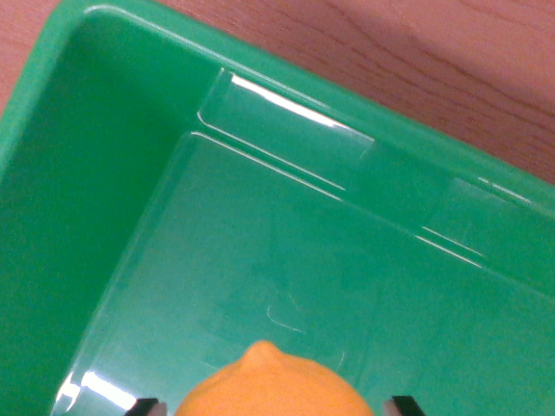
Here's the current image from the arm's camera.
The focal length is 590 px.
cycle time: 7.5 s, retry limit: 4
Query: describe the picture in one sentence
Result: A close view down into a green plastic bin on a reddish wood-grain surface, with a rounded orange object and two dark gripper tips at the bottom edge.
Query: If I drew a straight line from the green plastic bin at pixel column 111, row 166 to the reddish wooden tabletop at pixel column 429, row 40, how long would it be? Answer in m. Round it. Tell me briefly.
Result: Estimated: 0.19 m.
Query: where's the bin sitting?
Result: The bin is on a reddish wood-grain surface.
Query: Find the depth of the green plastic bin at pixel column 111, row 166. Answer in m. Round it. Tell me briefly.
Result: Maybe 0.29 m.
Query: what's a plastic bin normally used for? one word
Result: Storage
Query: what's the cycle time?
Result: The cycle time is 7.5 s.
